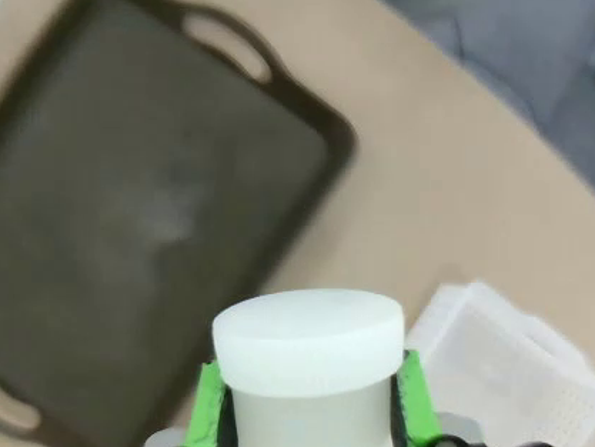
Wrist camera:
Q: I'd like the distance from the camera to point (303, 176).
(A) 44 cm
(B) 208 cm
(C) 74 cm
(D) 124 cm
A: A
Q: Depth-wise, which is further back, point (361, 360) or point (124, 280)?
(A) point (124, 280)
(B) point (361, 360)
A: A
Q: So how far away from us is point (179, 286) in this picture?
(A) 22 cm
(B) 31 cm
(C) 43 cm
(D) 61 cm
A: C
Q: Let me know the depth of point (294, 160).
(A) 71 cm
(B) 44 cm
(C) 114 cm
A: B
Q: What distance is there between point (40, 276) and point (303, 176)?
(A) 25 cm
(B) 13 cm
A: A
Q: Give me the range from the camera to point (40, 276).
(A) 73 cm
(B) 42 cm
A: B
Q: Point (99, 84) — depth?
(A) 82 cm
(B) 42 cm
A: B
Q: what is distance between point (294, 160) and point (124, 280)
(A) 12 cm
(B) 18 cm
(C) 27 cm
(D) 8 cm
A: B
